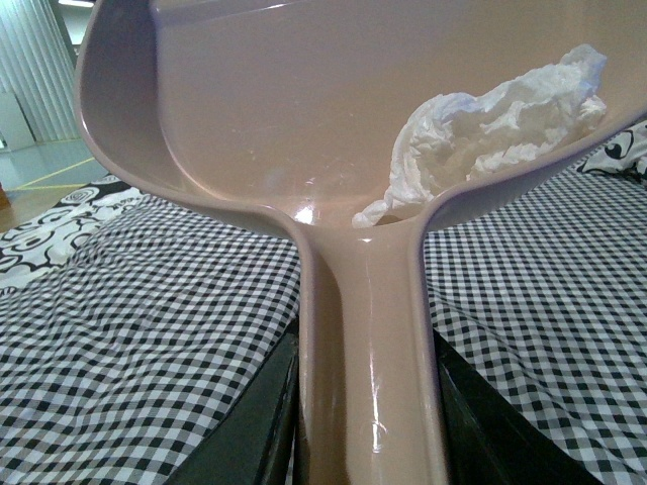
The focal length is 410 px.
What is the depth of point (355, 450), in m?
0.080
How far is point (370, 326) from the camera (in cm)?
9.1
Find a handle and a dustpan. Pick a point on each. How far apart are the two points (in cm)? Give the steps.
Handle: at (371, 426), depth ≈ 8.1 cm
Dustpan: at (257, 113), depth ≈ 19.4 cm
Difference in the image plane ≈ 10.9 cm
Depth difference = 19.4 - 8.1 = 11.3 cm
Total distance = sqrt(difference in the image plane^2 + depth difference^2) = sqrt(10.9^2 + 11.3^2) = 15.7 cm
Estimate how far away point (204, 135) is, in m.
0.196
